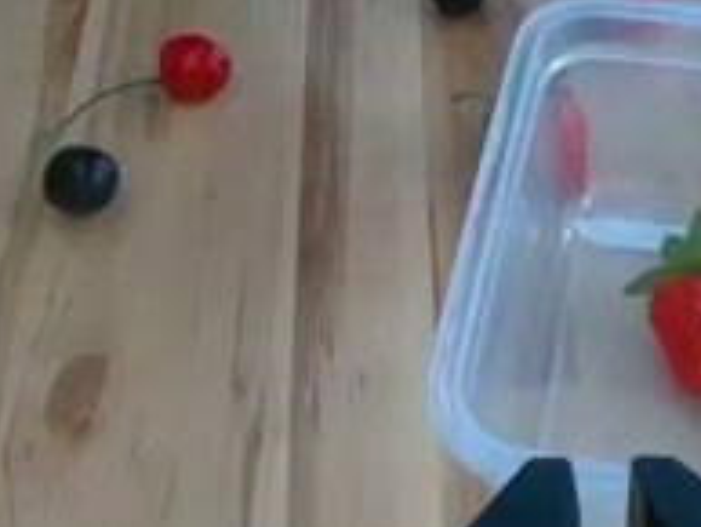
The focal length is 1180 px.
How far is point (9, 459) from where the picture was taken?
13.90 inches

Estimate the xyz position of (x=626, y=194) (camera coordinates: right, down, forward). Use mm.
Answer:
(91, -22, 382)

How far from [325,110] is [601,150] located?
10.5cm

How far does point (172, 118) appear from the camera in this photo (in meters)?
0.434

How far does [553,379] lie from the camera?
34.6 cm

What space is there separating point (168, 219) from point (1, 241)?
0.055 m

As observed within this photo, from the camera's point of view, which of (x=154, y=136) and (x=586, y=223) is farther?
(x=154, y=136)

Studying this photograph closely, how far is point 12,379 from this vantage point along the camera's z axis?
0.371 meters

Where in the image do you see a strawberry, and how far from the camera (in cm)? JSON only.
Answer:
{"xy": [699, 318], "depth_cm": 32.4}

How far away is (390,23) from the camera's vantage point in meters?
0.453

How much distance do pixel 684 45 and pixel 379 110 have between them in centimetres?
11.9

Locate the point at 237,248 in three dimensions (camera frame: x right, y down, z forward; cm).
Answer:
(-3.5, -0.4, 39.2)

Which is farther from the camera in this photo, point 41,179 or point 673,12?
point 41,179

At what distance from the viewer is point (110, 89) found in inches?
17.60

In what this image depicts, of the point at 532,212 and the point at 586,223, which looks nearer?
the point at 532,212

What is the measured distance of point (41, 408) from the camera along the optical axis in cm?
36.3

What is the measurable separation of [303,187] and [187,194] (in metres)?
0.039

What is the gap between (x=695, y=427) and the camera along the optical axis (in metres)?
0.331
